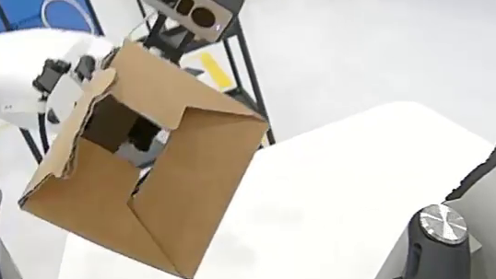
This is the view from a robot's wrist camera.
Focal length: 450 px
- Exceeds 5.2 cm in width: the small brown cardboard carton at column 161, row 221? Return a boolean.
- true
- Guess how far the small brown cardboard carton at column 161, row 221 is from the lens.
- Its depth is about 0.195 m.
